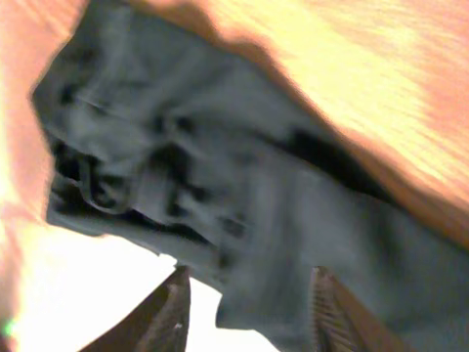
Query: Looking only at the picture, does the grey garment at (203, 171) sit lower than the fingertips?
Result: no
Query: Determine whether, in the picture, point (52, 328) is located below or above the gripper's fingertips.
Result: below
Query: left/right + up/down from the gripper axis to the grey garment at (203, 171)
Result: left 0.038m and down 0.027m
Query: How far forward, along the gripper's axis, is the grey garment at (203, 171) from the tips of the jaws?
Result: 0.149m
